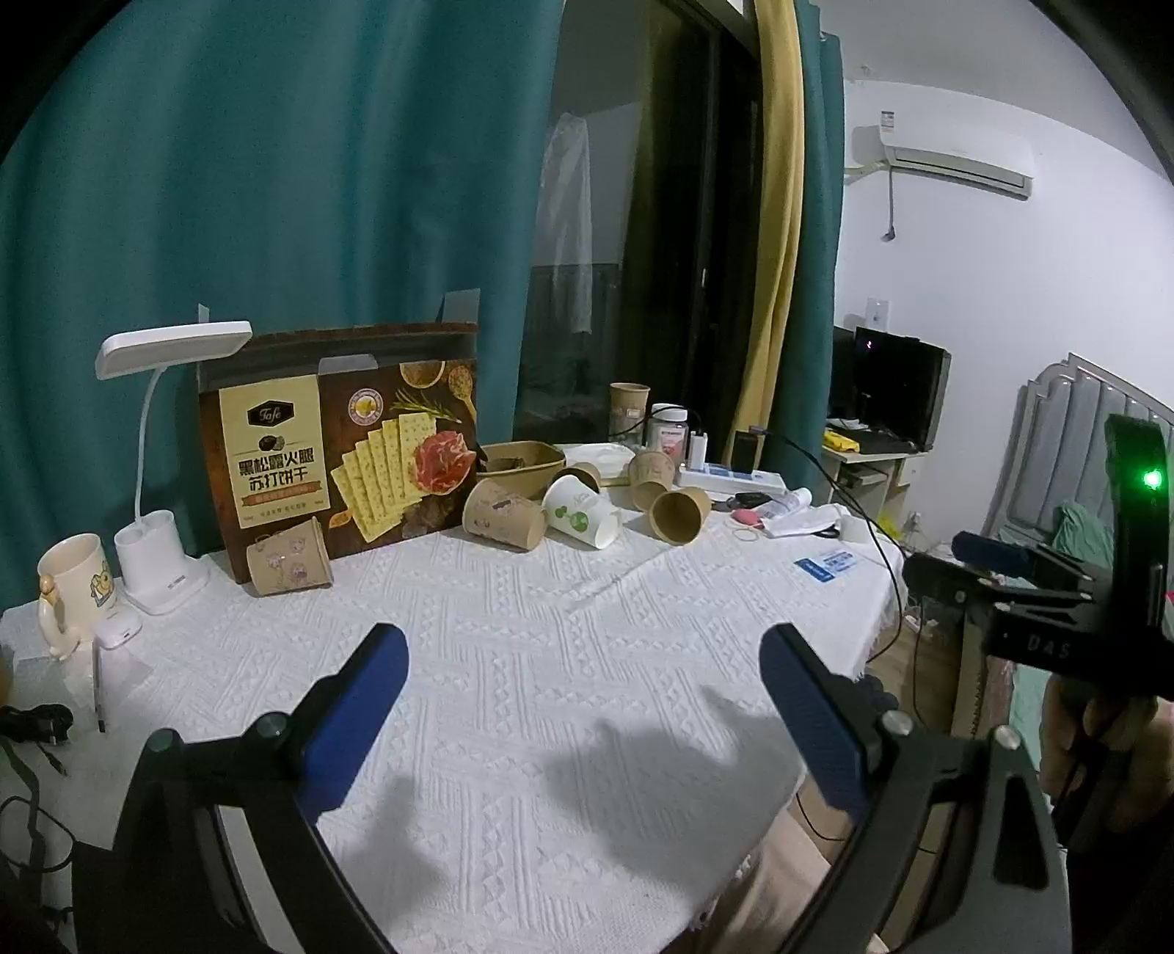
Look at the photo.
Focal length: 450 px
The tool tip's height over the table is 0.193m.
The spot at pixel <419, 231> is 0.394m above the table.
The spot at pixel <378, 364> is 0.219m above the table.
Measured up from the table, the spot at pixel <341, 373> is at 0.214m.
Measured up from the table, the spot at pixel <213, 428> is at 0.179m.
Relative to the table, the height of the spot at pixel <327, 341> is 0.250m.
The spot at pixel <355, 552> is 0.000m above the table.
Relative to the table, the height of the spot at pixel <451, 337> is 0.245m.
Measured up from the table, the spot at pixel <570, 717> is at 0.000m.
